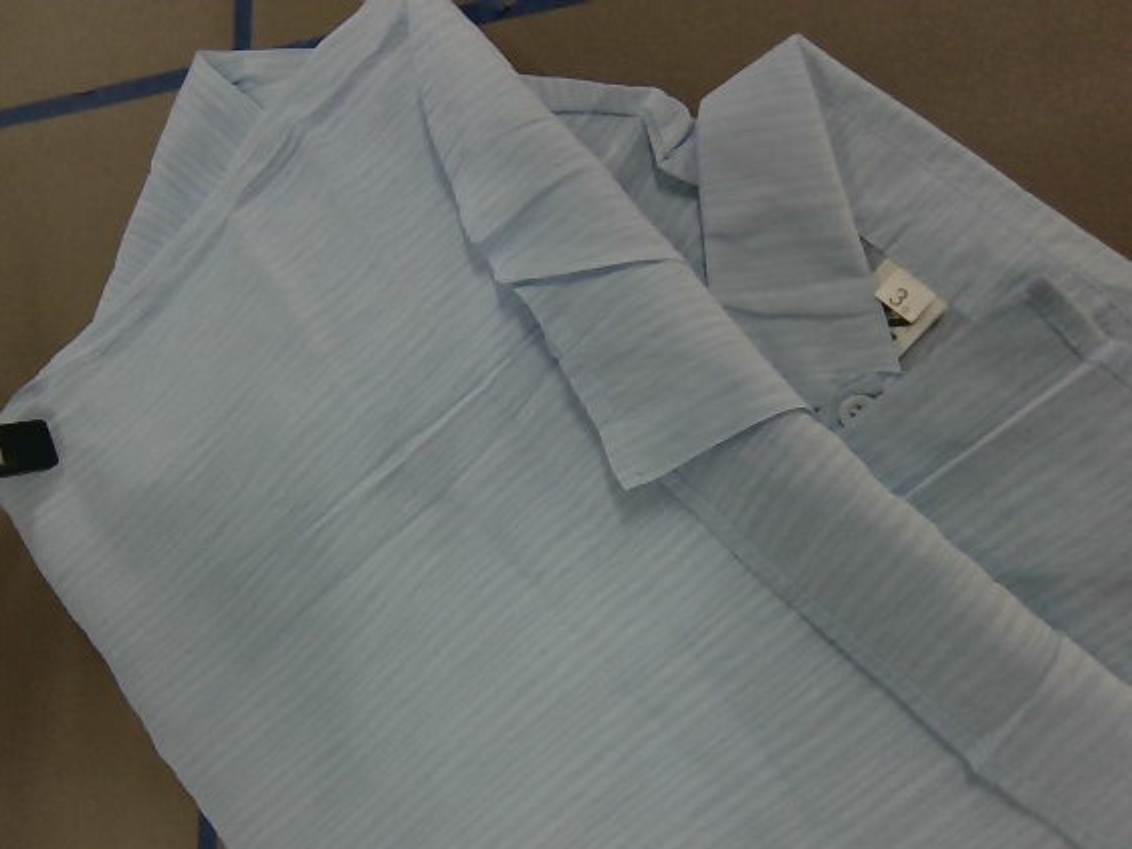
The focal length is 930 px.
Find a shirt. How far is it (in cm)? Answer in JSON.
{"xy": [475, 559], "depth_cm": 35.5}
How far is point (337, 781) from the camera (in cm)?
37.0
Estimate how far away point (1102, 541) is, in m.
0.279
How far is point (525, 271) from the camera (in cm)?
34.6
